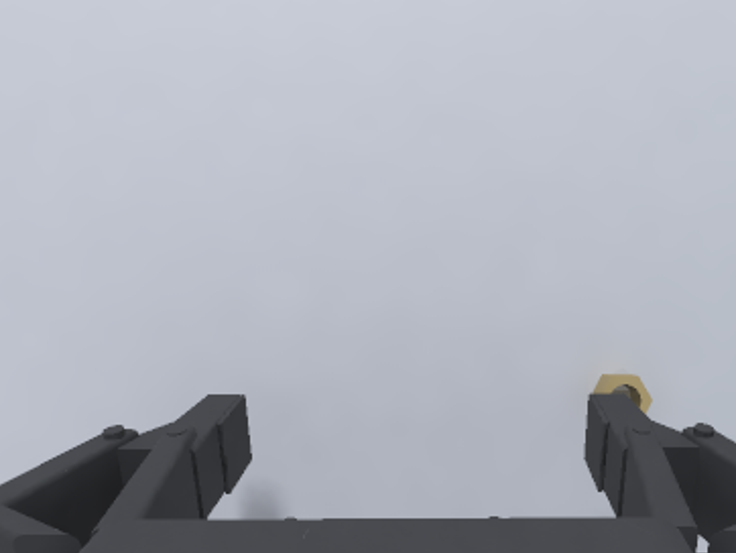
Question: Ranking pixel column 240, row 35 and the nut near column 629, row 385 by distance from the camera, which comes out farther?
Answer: Pixel column 240, row 35

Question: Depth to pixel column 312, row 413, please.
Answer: Approx. 19 cm

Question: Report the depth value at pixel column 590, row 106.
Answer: Approx. 19 cm

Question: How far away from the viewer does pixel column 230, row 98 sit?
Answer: Approx. 20 cm

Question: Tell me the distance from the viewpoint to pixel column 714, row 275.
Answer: Approx. 18 cm

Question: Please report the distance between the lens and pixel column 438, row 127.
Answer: Approx. 19 cm

